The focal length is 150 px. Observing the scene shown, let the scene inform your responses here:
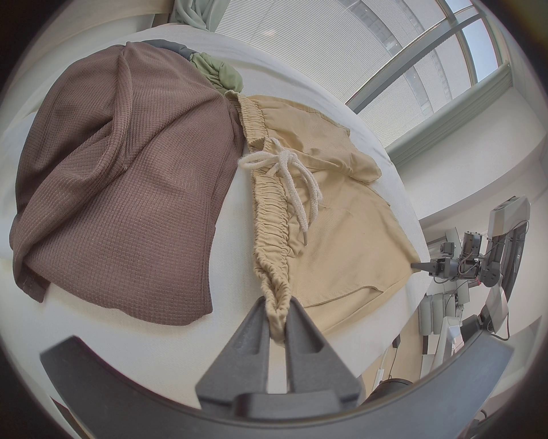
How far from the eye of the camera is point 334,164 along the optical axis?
0.844ft

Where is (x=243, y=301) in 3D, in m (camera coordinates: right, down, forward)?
(-0.026, 0.072, 0.118)

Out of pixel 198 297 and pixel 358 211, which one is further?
pixel 358 211

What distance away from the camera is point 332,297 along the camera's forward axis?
16.0 centimetres

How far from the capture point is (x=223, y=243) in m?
0.130

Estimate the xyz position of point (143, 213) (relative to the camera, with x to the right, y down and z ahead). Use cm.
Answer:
(-9.2, -0.5, 8.4)

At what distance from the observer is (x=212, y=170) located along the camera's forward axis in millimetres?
139

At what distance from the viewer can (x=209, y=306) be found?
98mm

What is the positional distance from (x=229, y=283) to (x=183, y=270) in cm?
4.3

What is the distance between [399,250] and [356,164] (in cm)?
24.8

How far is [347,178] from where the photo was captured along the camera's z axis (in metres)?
0.299

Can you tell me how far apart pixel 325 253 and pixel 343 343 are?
12.7 cm

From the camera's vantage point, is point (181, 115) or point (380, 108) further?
point (380, 108)

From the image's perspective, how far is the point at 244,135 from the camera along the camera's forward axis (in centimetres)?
18.0

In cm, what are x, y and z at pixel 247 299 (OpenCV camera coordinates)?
(-2.3, 7.0, 12.0)

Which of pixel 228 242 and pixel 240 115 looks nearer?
pixel 228 242

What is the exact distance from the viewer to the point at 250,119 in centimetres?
18.6

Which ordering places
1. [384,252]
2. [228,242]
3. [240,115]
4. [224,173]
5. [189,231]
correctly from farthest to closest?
[384,252]
[240,115]
[224,173]
[228,242]
[189,231]

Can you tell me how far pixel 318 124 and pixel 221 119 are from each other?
0.260 meters

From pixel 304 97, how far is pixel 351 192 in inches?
14.79

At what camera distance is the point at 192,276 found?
0.091m

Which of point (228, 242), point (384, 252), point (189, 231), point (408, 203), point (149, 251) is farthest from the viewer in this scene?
point (408, 203)
